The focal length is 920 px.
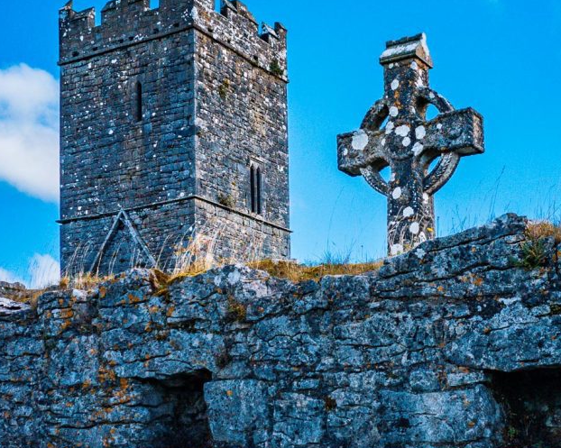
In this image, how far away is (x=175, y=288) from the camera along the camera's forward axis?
659 cm

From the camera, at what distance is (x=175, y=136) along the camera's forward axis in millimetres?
25935

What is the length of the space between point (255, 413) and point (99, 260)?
20.1m

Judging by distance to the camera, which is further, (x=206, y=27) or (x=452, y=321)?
(x=206, y=27)

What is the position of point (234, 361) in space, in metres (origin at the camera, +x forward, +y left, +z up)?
(6.26, 0.30, -0.93)

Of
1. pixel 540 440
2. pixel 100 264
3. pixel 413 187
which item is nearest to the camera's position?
pixel 540 440

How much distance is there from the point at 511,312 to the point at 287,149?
24458mm

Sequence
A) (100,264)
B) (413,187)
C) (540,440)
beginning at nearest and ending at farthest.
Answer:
(540,440) → (413,187) → (100,264)

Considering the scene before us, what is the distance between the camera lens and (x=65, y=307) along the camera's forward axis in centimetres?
718

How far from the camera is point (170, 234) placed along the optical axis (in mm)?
25007

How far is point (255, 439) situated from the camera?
608cm

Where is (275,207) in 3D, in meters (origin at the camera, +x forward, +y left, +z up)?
(28.55, 0.15, 0.51)

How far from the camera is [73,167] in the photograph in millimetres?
27598

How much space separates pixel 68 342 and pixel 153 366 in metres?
0.88

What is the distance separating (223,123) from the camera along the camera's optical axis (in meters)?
26.8

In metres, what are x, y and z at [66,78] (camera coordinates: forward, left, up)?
(28.43, 6.49, 4.42)

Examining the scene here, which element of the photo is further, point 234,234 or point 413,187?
point 234,234

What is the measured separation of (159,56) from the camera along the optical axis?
2671 centimetres

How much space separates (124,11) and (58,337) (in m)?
22.0

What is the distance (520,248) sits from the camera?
207 inches

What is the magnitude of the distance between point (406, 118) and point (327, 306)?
2.77 m

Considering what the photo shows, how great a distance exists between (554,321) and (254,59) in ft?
79.4
